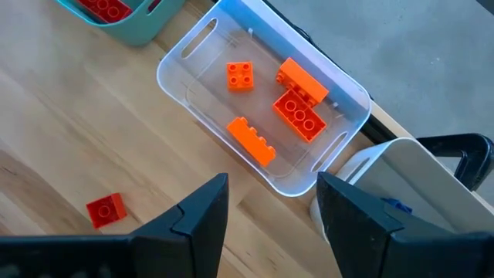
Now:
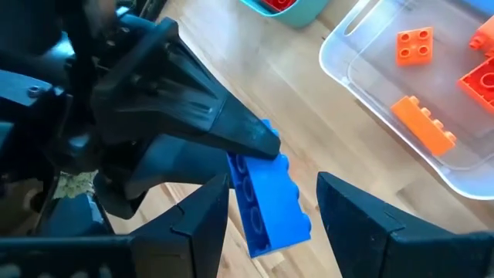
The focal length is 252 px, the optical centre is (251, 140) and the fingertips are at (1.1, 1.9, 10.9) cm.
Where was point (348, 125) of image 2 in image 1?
[190, 146]
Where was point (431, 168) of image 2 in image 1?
[261, 178]
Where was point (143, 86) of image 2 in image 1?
out of view
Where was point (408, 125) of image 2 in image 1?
[241, 142]
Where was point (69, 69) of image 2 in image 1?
out of view
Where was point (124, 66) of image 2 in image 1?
out of view
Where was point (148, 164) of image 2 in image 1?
out of view
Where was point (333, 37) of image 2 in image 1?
[169, 59]
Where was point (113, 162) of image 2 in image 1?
out of view
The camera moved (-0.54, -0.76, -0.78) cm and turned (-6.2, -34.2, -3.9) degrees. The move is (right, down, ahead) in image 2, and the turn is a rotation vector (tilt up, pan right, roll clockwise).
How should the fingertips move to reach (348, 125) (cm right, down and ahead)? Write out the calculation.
In image 1: (190, 146)
Lens distortion: small
With the camera's turn undone = (190, 146) rotated by (6.2, 34.2, 3.9) degrees = (347, 119)
Disparity in y = 119 - 125 = -6 px, too small to triangulate
Depth by eye ~ 32.2 cm
Right of the camera = (x - centre x) * depth / focal length = (348 - 251) * 32.2 / 252 = 12.4 cm
Down from the camera = (y - centre y) * depth / focal length = (125 - 140) * 32.2 / 252 = -1.9 cm
Offset = (right, down, depth) - fingertips = (12.4, -1.9, 32.2) - (1.1, 1.9, 10.9) = (11.3, -3.8, 21.3) cm
Would closing now pinch that exact spot? no
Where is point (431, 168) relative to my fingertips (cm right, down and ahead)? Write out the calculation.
In image 1: (261, 178)
Lens distortion: small
With the camera's turn undone = (261, 178) rotated by (6.2, 34.2, 3.9) degrees = (433, 162)
Disparity in y = 162 - 168 = -6 px, too small to triangulate
Depth by eye ~ 27.7 cm
Right of the camera ~ 20.0 cm
Down from the camera ~ 3.2 cm
Offset = (right, down, depth) - fingertips = (20.0, 3.2, 27.7) - (1.1, 1.9, 10.9) = (18.9, 1.3, 16.8) cm
Would closing now pinch that exact spot? no
